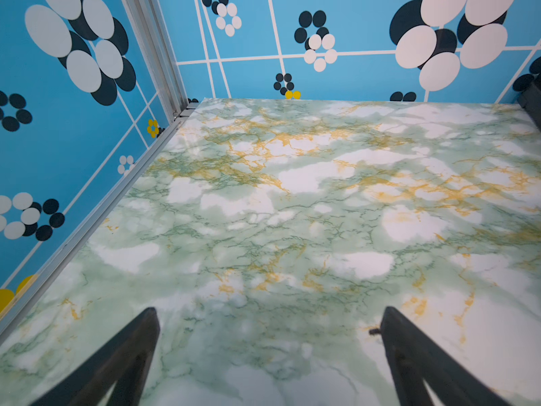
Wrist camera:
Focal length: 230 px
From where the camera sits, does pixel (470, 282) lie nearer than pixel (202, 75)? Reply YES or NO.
YES
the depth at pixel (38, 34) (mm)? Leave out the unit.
232
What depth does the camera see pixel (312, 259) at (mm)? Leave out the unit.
208
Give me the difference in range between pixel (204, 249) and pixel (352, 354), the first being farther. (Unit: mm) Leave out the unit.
58
